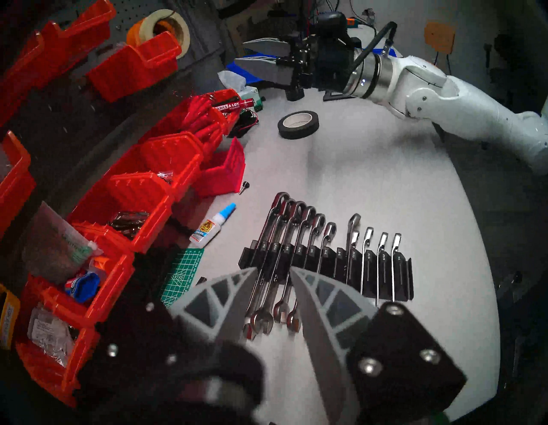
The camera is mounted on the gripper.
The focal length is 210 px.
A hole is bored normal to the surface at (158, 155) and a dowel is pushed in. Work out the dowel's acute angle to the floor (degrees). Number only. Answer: 8
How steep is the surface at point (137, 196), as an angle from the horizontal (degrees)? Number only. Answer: 84
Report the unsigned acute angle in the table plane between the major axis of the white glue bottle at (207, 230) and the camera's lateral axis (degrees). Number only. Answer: 53
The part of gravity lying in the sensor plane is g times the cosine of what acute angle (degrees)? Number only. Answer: 46
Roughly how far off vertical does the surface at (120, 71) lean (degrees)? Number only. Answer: 8
